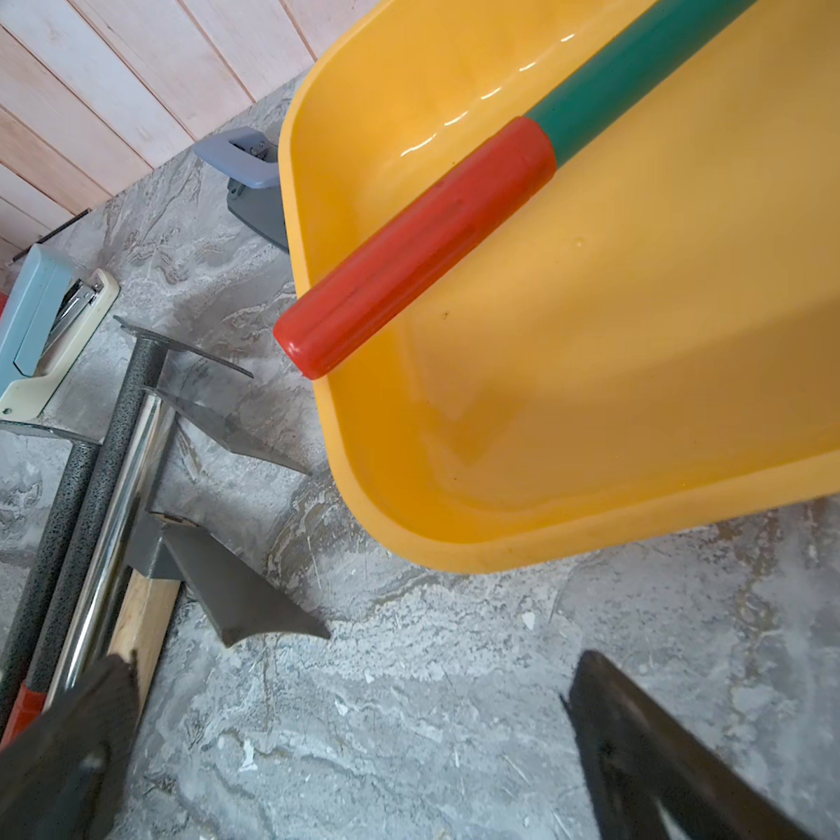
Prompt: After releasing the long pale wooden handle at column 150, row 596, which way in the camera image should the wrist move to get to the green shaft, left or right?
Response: right

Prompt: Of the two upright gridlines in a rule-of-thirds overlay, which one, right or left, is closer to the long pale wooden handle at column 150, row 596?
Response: left

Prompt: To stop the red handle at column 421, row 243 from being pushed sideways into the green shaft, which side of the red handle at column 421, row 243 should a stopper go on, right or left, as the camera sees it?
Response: right

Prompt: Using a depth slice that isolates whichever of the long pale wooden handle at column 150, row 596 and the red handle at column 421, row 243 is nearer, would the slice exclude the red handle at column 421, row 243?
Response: no

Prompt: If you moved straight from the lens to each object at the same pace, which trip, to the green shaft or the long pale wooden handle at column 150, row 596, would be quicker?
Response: the green shaft

